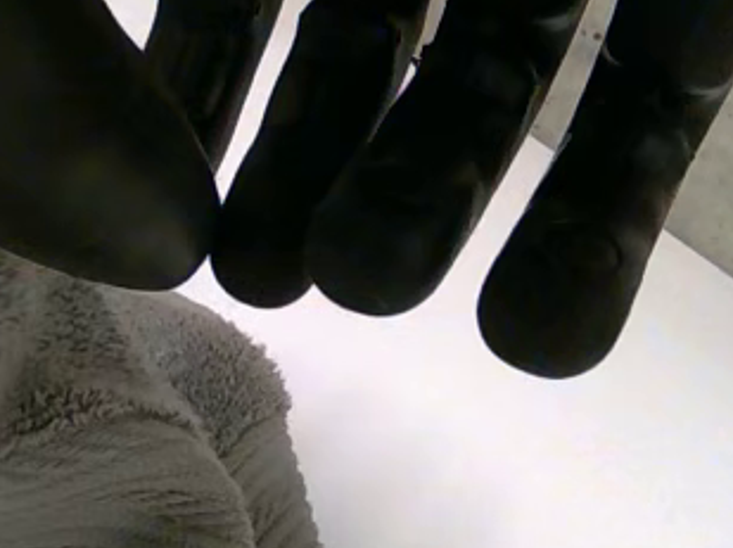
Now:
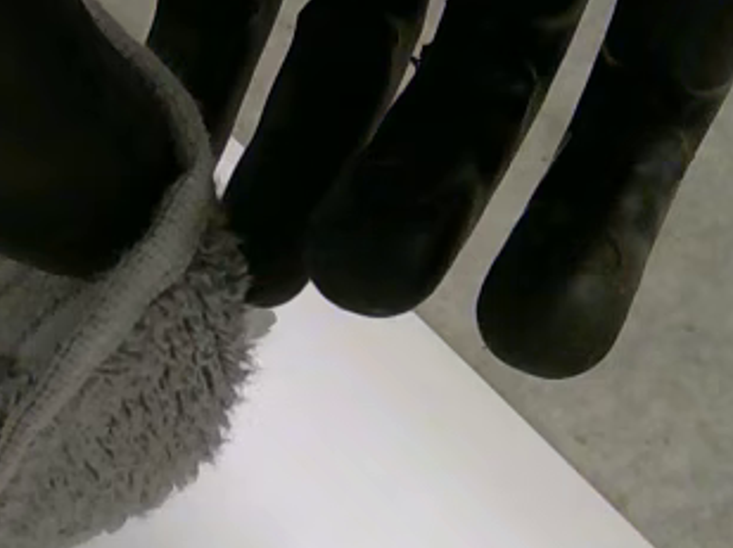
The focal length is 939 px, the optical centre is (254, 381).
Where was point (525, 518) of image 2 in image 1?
out of view
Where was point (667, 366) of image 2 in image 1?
out of view
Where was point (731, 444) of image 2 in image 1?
out of view
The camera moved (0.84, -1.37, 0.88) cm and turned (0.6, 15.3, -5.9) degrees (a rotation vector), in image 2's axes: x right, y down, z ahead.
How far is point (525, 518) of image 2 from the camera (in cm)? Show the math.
In image 1: out of view, so can't triangulate
Estimated depth ≈ 54.9 cm
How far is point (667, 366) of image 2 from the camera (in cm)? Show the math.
In image 1: out of view, so can't triangulate
Estimated depth ≈ 64.1 cm
